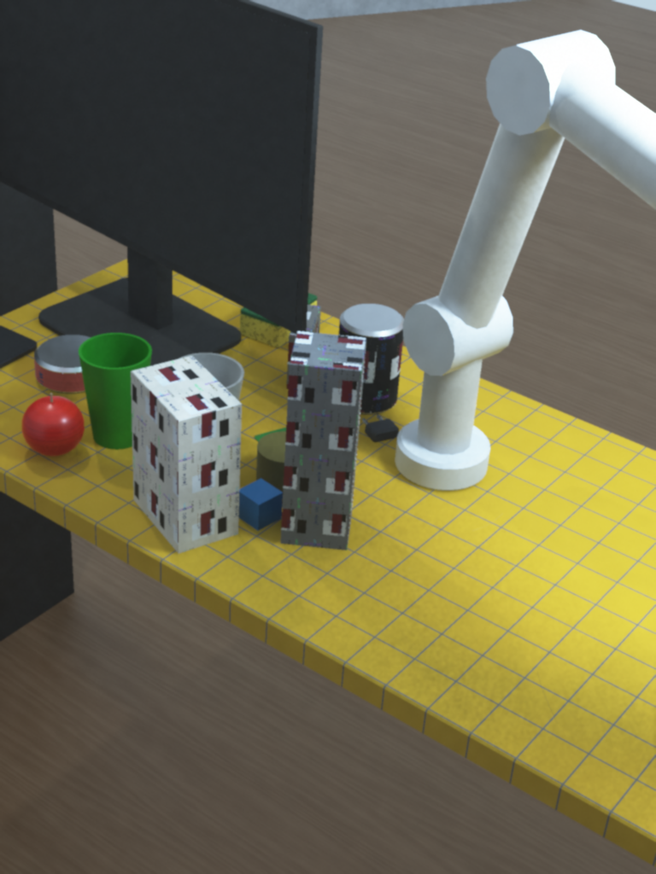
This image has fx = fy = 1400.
### what is distance of the monitor @ x=168, y=154 to the camera
a: 5 feet
b: 22 feet
c: 3 feet
d: 11 feet
a

### Camera-to-box @ x=186, y=452 range?
a: 8 feet
b: 4 feet
c: 16 feet
b

### Depth estimate for the can @ x=377, y=352, please.
a: 5 feet
b: 11 feet
c: 22 feet
a

### What's the distance to the cube @ x=260, y=504 from the camera position?
a: 3 feet
b: 5 feet
c: 2 feet
d: 7 feet
b

### Give me the range from the camera to the point at x=458, y=467.
a: 2 feet
b: 5 feet
b

### What distance separates the point at x=166, y=440 from the camera?
a: 28 feet
b: 8 feet
c: 4 feet
d: 15 feet
c

